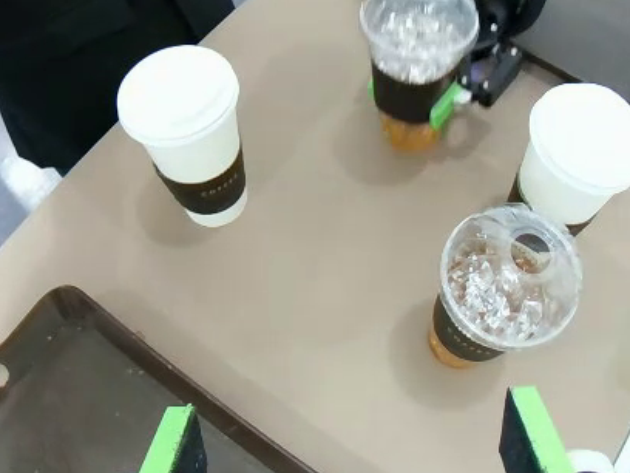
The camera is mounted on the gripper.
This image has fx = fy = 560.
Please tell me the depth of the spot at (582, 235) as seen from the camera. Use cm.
50.2cm

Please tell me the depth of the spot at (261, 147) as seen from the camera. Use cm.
55.5cm

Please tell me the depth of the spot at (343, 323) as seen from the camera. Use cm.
47.3cm

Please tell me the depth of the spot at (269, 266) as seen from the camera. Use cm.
49.9cm

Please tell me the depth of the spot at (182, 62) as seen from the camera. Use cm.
39.1cm

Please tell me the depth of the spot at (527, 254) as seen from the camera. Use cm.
31.5cm

